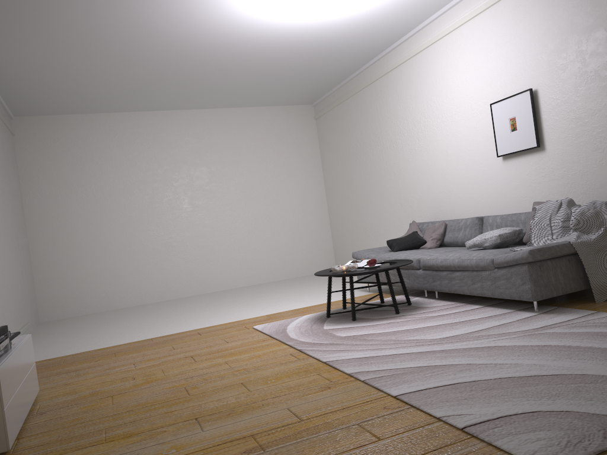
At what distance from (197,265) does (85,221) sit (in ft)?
6.28

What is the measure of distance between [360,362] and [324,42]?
474 centimetres

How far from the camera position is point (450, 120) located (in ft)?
20.8

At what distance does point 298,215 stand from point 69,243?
154 inches

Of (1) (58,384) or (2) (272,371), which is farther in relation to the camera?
(1) (58,384)

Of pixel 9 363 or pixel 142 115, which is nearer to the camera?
pixel 9 363

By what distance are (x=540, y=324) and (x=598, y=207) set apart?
1.30 meters

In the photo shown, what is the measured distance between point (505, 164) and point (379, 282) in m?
2.01

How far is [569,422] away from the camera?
2.00 m

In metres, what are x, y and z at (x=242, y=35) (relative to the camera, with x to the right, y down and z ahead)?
(-0.96, -2.24, 6.12)

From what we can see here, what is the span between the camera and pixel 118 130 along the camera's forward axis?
342 inches

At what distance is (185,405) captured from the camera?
2.91 meters

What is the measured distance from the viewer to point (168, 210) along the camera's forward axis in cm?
894

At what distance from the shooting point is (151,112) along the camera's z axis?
891 centimetres

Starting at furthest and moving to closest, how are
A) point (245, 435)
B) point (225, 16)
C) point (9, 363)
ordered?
point (225, 16) > point (9, 363) > point (245, 435)

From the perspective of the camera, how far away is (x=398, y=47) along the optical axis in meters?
7.17

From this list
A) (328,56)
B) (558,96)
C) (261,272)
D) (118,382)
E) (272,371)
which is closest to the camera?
(272,371)

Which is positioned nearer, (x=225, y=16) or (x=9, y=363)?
(x=9, y=363)

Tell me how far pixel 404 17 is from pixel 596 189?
3.08 m

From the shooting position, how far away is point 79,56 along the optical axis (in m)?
6.06

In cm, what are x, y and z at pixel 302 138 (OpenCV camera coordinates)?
(-43, -170, 995)

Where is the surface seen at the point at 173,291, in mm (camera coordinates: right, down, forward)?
(-2555, 1082, 8914)

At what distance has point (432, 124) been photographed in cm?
668
